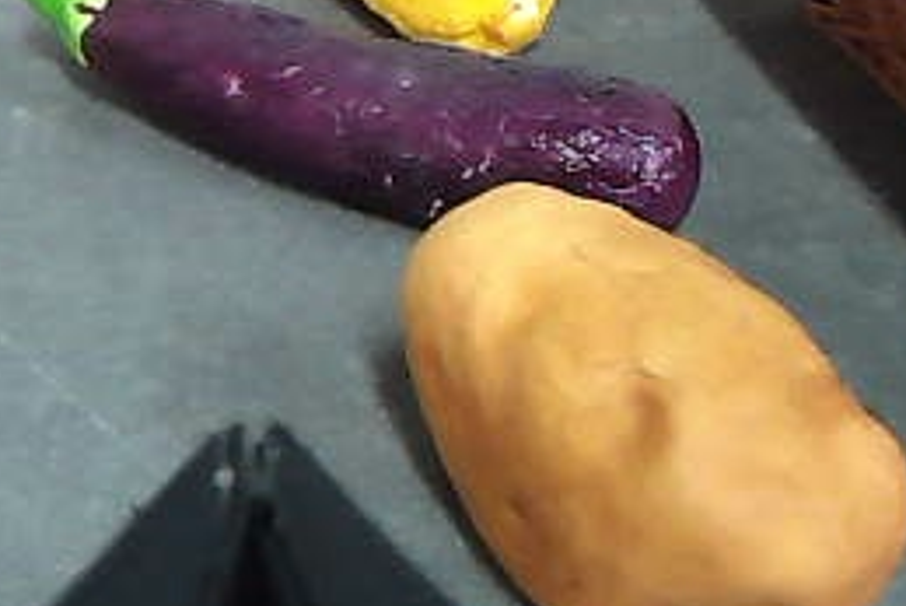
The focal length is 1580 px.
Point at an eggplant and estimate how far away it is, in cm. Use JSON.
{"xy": [390, 127], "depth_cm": 34.8}
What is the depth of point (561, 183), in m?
0.335
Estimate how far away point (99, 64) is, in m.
0.386
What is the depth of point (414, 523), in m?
0.286
